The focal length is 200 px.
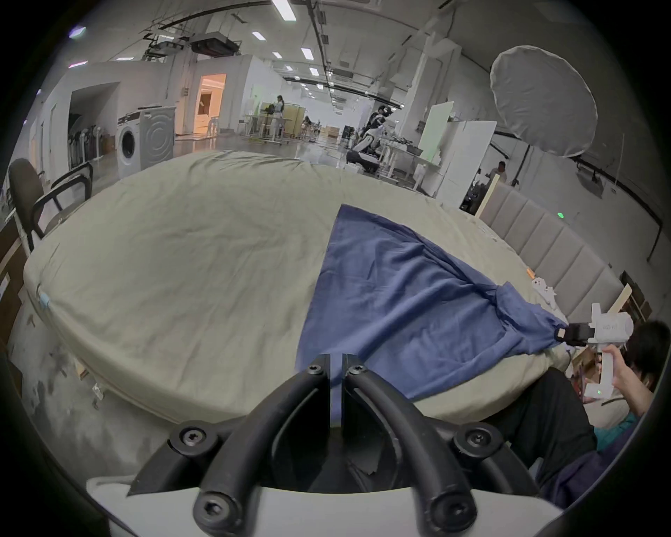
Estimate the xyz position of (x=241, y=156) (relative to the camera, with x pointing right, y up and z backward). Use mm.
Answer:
(-468, 560, -816)

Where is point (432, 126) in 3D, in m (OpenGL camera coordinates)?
(2.116, 3.118, -3.279)

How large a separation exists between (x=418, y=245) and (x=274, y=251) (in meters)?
0.326

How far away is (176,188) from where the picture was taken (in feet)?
1.378

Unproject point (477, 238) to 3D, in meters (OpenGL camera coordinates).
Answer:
(0.664, 0.145, -0.777)

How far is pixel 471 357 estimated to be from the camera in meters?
0.246

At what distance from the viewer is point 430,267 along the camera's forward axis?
0.399m

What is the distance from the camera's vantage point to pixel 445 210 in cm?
98.3

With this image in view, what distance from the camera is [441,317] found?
297 mm

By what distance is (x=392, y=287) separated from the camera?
0.313m

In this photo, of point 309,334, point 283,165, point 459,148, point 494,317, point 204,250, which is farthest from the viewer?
point 459,148

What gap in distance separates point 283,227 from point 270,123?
611.4 cm

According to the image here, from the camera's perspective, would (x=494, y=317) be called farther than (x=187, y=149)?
No

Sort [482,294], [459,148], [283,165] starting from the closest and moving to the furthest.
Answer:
[482,294], [283,165], [459,148]

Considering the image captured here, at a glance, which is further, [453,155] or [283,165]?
[453,155]

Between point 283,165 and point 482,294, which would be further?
point 283,165

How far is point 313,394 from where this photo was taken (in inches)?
2.89

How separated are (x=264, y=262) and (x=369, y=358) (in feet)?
0.672

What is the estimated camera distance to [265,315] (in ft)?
0.743

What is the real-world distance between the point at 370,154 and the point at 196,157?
12.908ft

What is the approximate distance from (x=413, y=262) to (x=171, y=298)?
418mm

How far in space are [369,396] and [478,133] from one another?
3.710 meters

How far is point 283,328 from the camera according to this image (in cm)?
22.1
